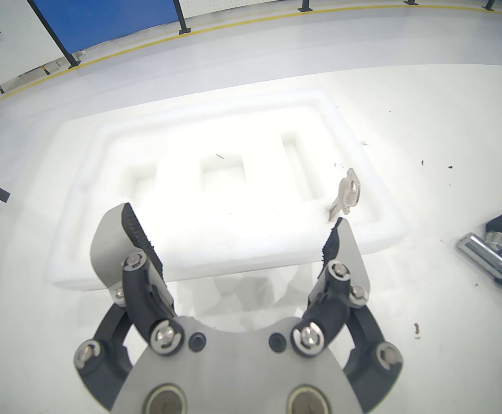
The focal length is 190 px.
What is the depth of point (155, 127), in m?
0.234
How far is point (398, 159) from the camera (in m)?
0.219
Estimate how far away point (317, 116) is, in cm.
21.8
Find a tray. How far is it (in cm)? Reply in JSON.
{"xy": [219, 251], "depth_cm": 14.9}
